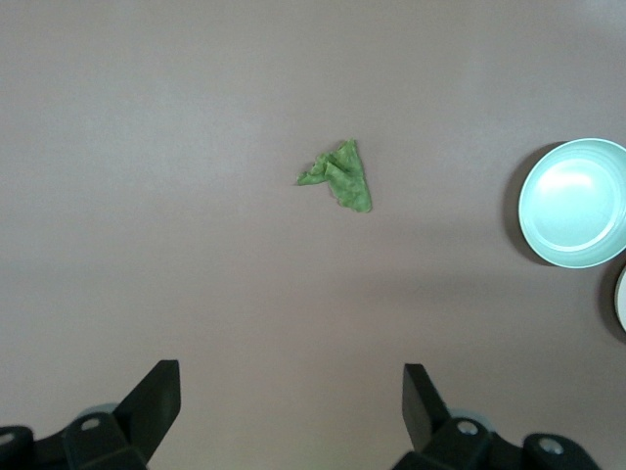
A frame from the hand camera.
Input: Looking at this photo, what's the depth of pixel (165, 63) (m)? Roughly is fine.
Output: 0.56 metres.
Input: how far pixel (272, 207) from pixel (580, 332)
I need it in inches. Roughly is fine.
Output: 22 inches.
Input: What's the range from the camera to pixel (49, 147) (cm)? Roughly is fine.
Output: 58 centimetres.
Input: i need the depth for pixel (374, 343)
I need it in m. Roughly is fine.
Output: 0.63 metres.
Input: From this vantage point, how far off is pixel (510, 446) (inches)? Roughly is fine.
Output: 4 inches.
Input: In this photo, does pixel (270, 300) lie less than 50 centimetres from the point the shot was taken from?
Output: No.
